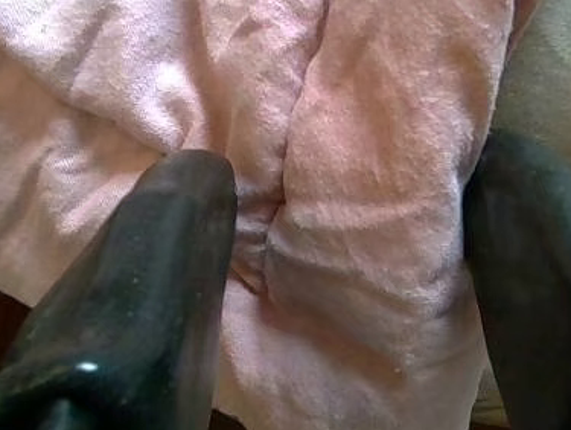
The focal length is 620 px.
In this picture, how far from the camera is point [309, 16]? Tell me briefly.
96 millimetres from the camera.
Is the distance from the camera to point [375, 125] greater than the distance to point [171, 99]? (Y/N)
N
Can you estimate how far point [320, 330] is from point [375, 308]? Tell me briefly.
15 millimetres or so.
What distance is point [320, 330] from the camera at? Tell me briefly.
Maybe 104 millimetres.
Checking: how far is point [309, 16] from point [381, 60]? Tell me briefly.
Estimated: 17 millimetres.
